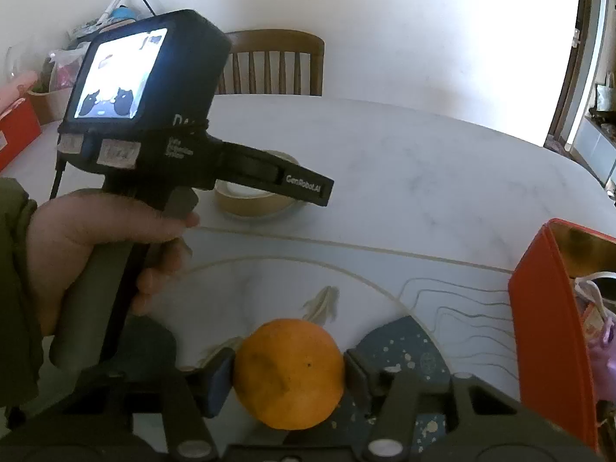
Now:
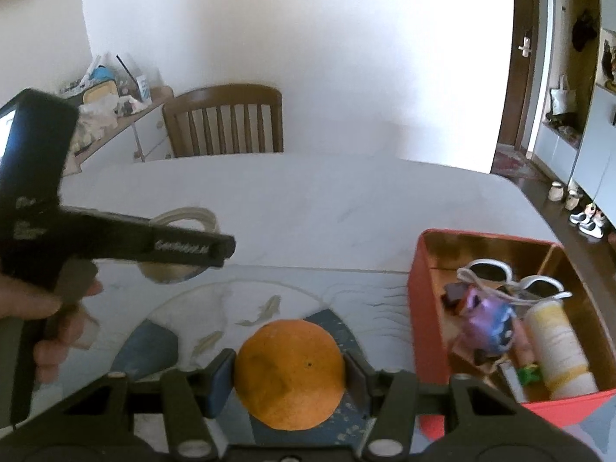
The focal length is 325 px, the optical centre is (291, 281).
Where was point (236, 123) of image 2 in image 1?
[269, 70]
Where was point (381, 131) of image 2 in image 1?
[429, 96]
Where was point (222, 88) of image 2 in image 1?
[256, 33]
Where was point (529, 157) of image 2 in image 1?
[567, 149]
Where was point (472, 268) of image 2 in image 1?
[597, 282]
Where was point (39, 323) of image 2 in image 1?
moved
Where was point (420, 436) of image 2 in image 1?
out of view
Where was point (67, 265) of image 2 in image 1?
moved
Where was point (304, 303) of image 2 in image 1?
[373, 303]
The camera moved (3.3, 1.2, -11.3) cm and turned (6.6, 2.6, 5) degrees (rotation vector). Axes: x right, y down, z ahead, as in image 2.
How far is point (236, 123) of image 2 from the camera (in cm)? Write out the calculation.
Match in image 1: (269, 70)
Lens distortion: too large to triangulate
Depth ≈ 107.1 cm
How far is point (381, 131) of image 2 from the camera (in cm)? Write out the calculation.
Match in image 1: (429, 96)
Lens distortion: too large to triangulate
Depth ≈ 107.6 cm
